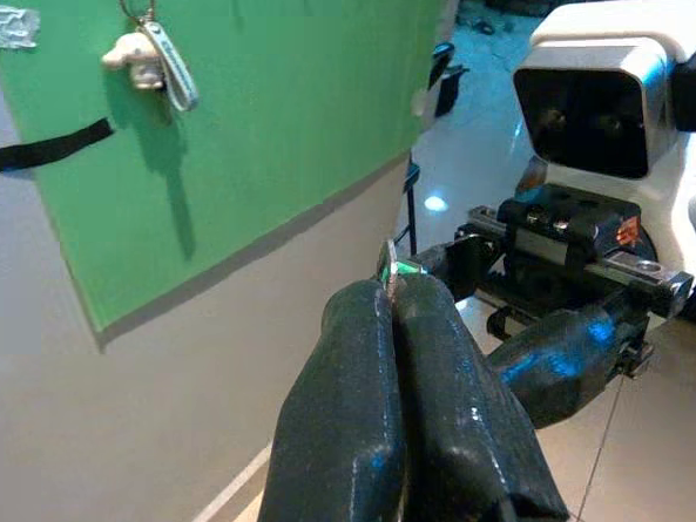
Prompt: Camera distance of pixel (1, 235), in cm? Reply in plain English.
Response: Depth: 33.1 centimeters.

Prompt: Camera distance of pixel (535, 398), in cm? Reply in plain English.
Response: Depth: 11.6 centimeters.

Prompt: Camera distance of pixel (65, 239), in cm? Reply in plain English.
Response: Depth: 36.9 centimeters.

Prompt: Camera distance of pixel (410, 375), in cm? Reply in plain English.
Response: Depth: 6.9 centimeters.

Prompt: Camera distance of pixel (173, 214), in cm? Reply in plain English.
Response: Depth: 44.3 centimeters.

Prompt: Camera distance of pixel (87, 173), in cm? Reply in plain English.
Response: Depth: 35.9 centimeters.

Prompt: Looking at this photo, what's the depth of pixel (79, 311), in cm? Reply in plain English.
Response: Depth: 41.0 centimeters.

